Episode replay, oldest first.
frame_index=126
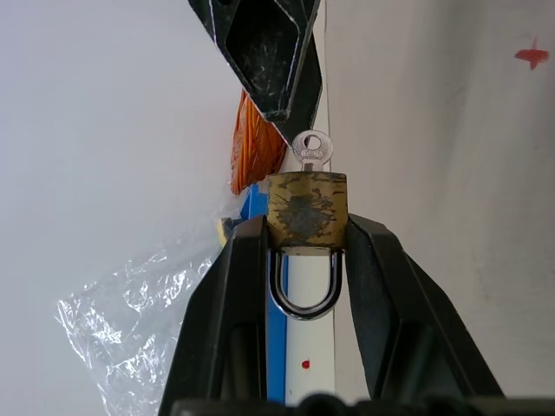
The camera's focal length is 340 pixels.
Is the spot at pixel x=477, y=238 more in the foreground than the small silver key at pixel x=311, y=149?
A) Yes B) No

B)

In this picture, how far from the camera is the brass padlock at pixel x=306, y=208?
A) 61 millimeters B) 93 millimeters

B)

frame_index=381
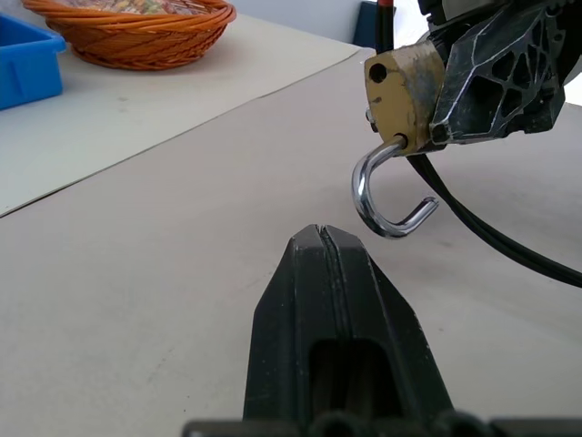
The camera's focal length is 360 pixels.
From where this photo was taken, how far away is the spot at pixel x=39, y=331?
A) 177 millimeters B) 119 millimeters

A)

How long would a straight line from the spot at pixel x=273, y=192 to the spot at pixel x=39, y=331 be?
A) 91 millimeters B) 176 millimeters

B)

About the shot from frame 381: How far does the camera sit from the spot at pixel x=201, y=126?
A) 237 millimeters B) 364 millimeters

B)

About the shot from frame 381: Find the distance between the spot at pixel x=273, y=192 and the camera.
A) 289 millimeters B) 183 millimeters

A)

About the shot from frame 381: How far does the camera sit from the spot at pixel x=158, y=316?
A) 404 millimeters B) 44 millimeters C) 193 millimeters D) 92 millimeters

C)

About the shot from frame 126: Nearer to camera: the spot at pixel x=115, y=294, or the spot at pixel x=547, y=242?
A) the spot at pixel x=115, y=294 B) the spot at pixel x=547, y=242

B)

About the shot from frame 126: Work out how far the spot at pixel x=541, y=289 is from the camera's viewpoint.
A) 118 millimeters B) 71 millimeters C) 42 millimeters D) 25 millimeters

A)

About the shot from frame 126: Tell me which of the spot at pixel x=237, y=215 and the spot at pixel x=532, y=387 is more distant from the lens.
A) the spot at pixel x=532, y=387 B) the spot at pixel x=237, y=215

B)

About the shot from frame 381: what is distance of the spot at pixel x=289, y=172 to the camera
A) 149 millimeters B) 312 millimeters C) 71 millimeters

B)

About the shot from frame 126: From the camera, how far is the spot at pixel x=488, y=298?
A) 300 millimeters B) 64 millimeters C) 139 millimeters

C)

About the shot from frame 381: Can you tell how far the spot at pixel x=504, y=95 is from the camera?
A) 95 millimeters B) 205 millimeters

A)

